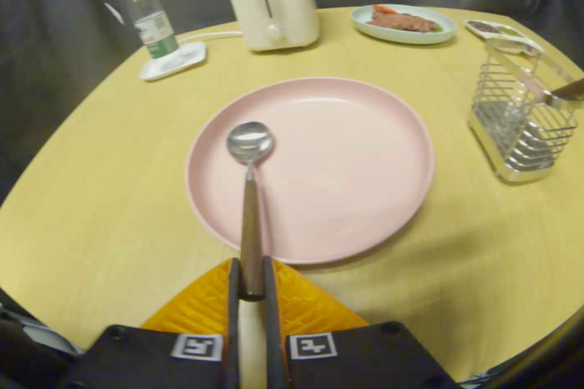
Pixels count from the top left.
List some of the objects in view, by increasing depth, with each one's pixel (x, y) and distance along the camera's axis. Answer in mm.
- pink plate: [349, 163]; 227 mm
- meat: [396, 21]; 363 mm
- small white dish: [361, 16]; 461 mm
- white coaster: [189, 55]; 536 mm

